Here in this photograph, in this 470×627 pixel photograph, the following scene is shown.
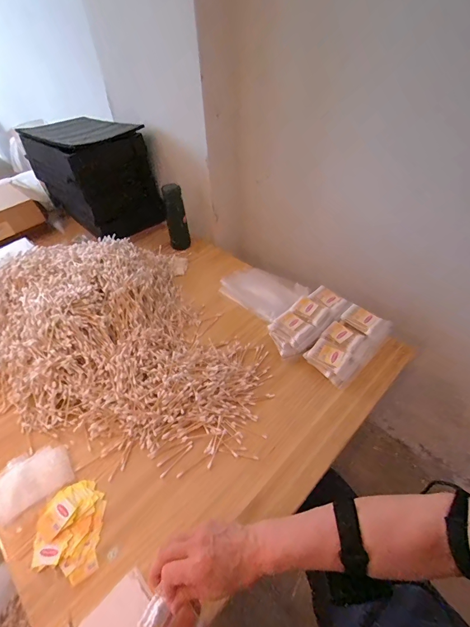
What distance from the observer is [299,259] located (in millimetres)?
1050

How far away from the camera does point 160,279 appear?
833mm

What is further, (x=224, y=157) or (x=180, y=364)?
(x=224, y=157)

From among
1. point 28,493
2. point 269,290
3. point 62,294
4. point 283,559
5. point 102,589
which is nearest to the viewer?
point 283,559

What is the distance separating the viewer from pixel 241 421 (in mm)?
605

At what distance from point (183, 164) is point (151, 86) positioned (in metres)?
0.190

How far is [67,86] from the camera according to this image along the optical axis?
174.9 centimetres

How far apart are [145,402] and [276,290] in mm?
389

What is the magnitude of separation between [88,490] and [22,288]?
1.549ft

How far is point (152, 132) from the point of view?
905 millimetres

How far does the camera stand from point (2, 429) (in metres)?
0.628

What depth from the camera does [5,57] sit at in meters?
1.784

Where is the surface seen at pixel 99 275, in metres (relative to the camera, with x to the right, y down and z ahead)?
(-0.299, -0.084, 0.734)

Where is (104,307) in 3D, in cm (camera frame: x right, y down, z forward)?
(-27.5, -1.2, 70.0)

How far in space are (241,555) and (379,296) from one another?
2.361ft

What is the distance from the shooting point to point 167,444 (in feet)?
1.933

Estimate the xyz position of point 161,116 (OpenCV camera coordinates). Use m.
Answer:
(-0.190, -0.507, 0.855)

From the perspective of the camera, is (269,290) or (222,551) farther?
(269,290)

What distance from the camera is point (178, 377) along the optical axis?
0.624 meters

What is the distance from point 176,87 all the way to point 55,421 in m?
0.769

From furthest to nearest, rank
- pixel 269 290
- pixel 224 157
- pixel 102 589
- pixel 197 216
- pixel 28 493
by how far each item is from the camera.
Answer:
1. pixel 197 216
2. pixel 224 157
3. pixel 269 290
4. pixel 28 493
5. pixel 102 589

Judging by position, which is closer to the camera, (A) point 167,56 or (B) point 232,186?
(A) point 167,56

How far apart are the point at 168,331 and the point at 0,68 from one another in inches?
84.86
